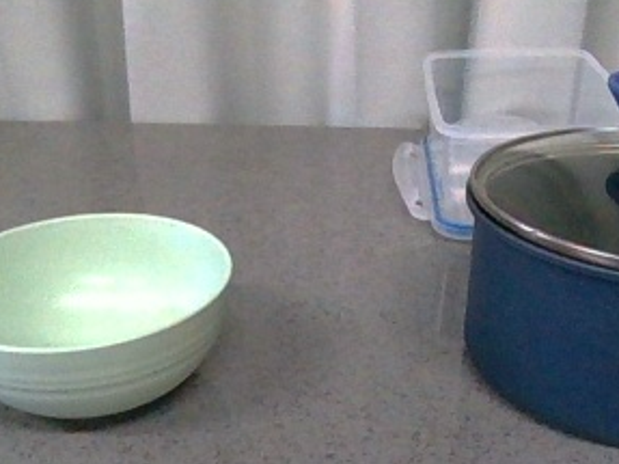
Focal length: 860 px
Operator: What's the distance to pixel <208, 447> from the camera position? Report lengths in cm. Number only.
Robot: 36.1
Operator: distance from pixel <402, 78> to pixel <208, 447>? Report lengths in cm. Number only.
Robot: 47.9
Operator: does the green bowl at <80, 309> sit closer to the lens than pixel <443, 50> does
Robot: yes
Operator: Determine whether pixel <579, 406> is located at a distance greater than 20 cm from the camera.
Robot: yes
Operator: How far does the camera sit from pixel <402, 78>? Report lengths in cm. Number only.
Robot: 76.7
